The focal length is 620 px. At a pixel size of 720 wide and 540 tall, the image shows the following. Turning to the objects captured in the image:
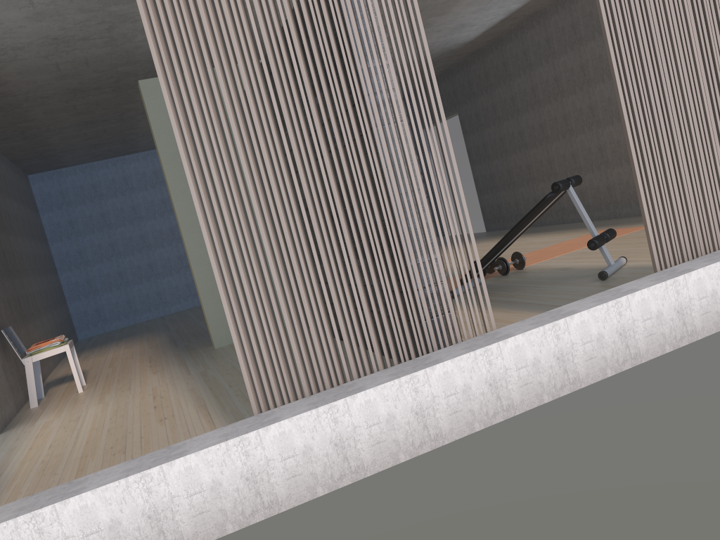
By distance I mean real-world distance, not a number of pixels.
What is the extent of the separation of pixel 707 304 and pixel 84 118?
6.92 m

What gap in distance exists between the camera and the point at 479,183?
10.4 m

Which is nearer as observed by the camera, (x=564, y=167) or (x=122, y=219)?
(x=564, y=167)

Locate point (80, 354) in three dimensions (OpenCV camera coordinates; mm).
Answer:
(-3644, 1105, 8129)

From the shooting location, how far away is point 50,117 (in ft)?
22.9

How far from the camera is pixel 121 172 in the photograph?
1043 cm

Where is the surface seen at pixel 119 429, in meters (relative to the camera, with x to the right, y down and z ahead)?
(-1.44, 0.96, 3.75)

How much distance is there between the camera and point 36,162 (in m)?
9.16

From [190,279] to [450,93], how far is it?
215 inches

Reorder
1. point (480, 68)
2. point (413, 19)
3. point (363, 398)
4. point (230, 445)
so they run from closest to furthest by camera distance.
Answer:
point (230, 445)
point (363, 398)
point (413, 19)
point (480, 68)

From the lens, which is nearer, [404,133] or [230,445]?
[230,445]

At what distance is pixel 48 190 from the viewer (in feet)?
33.0

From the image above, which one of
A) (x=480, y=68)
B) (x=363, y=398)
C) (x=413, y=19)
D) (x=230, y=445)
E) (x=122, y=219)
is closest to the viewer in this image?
(x=230, y=445)

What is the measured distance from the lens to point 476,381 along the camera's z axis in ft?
8.06

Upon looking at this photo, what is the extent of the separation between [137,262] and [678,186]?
915cm

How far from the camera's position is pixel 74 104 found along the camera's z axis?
669cm

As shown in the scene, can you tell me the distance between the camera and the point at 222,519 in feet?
7.00

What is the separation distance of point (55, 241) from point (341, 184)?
903 cm

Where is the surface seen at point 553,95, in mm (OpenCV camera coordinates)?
(2525, -2278, 8129)

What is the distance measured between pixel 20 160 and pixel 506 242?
7185 millimetres

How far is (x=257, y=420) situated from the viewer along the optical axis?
2284mm

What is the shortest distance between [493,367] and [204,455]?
45.1 inches
